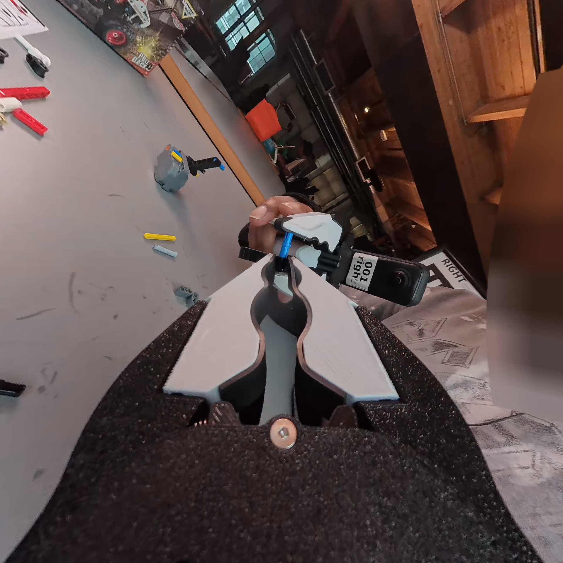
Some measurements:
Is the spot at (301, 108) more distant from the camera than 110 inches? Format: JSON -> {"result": true}
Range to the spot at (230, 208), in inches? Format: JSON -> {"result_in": 18.7}
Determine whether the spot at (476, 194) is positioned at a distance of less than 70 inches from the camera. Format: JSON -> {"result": false}
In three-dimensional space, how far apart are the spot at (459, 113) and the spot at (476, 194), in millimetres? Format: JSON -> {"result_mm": 1195}
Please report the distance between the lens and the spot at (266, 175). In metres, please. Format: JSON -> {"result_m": 1.040}
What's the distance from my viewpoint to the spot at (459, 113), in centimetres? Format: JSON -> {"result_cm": 321.8}
